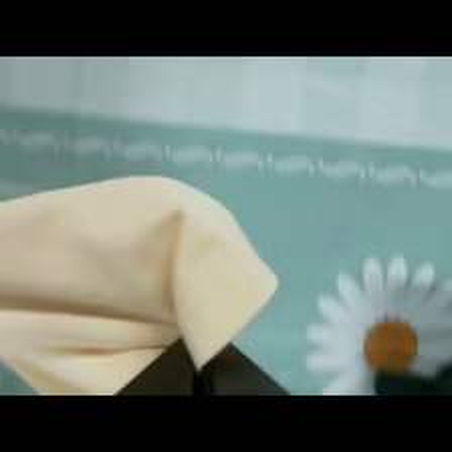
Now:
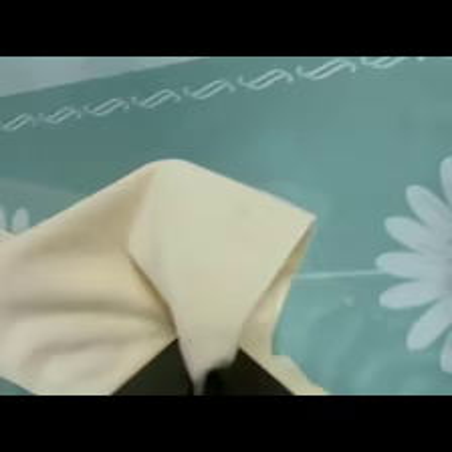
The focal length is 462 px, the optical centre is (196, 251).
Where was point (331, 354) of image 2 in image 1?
hidden
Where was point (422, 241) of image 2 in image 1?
[344, 319]
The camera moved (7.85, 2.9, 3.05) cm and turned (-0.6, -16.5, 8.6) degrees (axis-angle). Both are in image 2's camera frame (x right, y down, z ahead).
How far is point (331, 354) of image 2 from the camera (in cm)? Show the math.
Same point in image 1: hidden, so can't triangulate
Depth ~ 29.1 cm
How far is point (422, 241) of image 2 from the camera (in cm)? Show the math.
Same point in image 1: (344, 319)
Lens distortion: small
With the camera's turn undone = (344, 319) rotated by (0.6, 16.5, -8.6) degrees = (520, 287)
Shift in x = 520 - 422 = 98 px
Pixels from centre = 520 - 196 = 324 px
Depth = (focal length * move right - pixels from centre * move ahead) / shift = (462 * 7.85 - 324 * 3.05) / 98 = (3626.7 - 988.2) / 98 = 2638.5 / 98 = 26.9 cm
